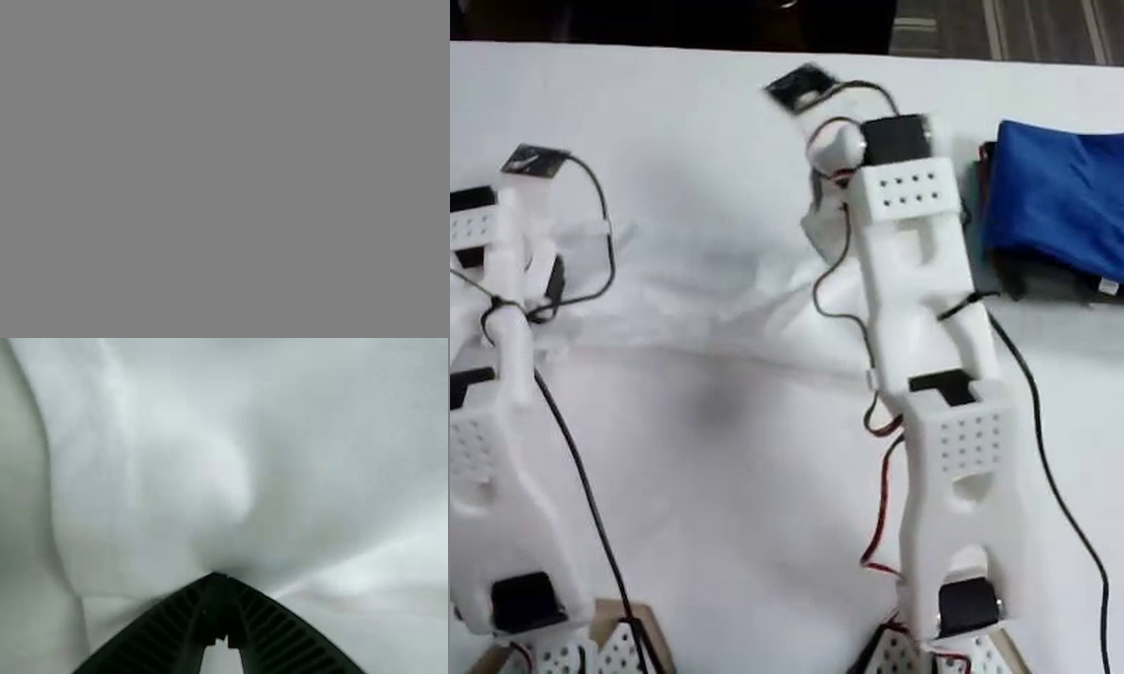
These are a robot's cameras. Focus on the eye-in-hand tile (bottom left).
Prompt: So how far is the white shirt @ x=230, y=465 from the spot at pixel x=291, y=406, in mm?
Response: I'd say 24 mm.

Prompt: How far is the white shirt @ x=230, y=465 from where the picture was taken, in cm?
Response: Roughly 13.1 cm from the viewpoint.

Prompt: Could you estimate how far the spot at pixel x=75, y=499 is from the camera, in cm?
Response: It's 13.0 cm away.

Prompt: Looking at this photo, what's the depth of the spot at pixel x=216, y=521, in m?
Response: It's 0.137 m away.

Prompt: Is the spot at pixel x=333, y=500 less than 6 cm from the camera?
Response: no

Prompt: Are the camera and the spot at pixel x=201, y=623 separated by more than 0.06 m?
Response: yes

